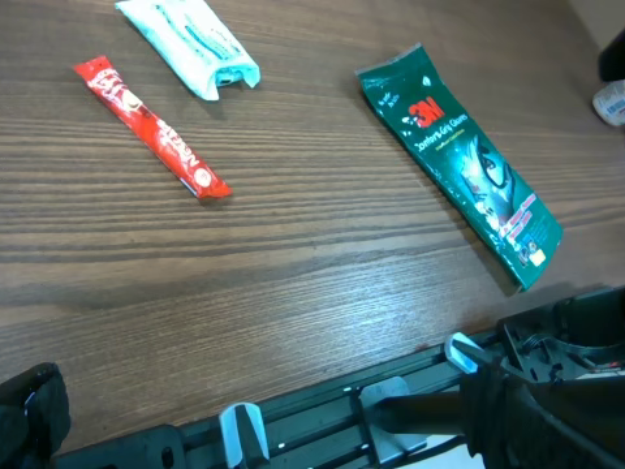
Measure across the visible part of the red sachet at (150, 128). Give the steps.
Physical size: about 14.8 cm
Opposite edges: (87, 62), (215, 197)
Size in pixels = sqrt((215 - 87)^2 + (197 - 62)^2) = 186 px
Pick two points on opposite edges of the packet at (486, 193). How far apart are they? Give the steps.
Physical size: about 28.9 cm
Opposite edges: (386, 62), (544, 268)
Size in pixels = sqrt((544 - 386)^2 + (268 - 62)^2) = 260 px
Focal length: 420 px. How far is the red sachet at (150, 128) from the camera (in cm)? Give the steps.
Distance from the camera = focal length * physical size / size in pixels = 420 * 14.8 / 186 = 33.4 cm
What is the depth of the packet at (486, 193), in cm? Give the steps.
Distance from the camera = focal length * physical size / size in pixels = 420 * 28.9 / 260 = 46.7 cm
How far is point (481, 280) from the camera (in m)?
0.43
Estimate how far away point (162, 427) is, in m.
0.24
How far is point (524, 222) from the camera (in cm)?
46.8
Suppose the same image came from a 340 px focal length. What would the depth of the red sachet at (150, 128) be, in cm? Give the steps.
Distance from the camera = focal length * physical size / size in pixels = 340 * 14.8 / 186 = 27.1 cm
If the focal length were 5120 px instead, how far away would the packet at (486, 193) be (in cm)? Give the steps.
Distance from the camera = focal length * physical size / size in pixels = 5120 * 28.9 / 260 = 569.1 cm
